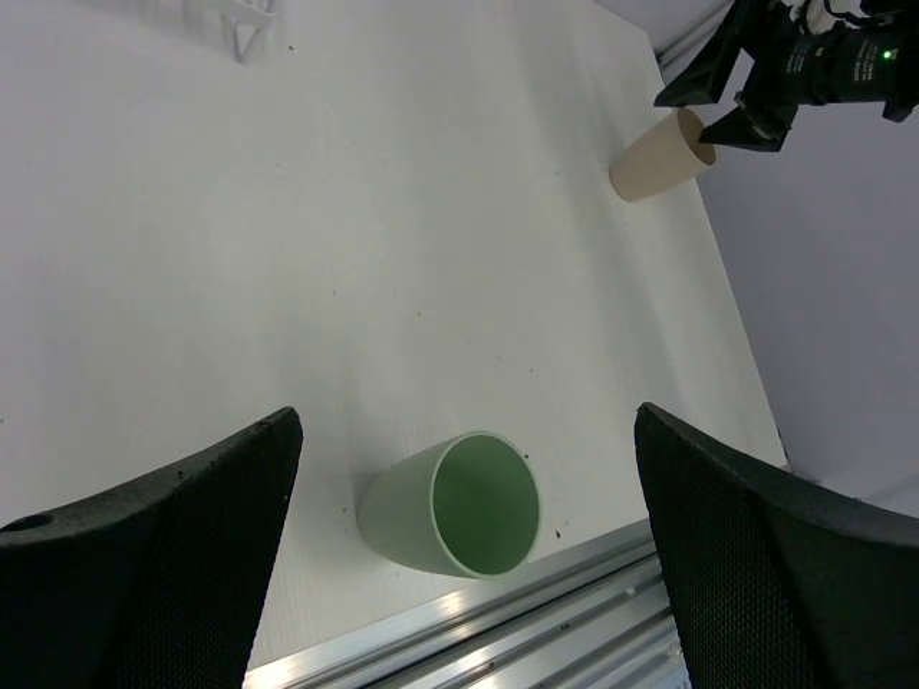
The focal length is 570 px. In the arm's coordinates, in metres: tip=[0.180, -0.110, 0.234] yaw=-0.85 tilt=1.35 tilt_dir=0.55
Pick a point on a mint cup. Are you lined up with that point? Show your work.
Mint cup: at (454, 510)
Spot straight below the gripper: (220, 508)
Error right in the picture ≈ 0.136 m
Error up in the picture ≈ 0.005 m
Picture right, in the arm's axes = (cos(yaw), sin(yaw)) = (cos(-0.85), sin(-0.85)) = (0.660, -0.751)
Picture up, in the arm's axes = (-sin(yaw), cos(yaw)) = (0.751, 0.660)
Move = error right × picture right + error up × picture up = 0.136 × (0.660, -0.751) + 0.005 × (0.751, 0.660) = (0.094, -0.099) m
New position = tip + move = (0.180, -0.110) + (0.094, -0.099) = (0.274, -0.209) m
Length of the move = √(0.094² + (-0.099)²) = 0.137 m
Lined up (within 0.02 m)? 0.137 ≥ 0.02, so no
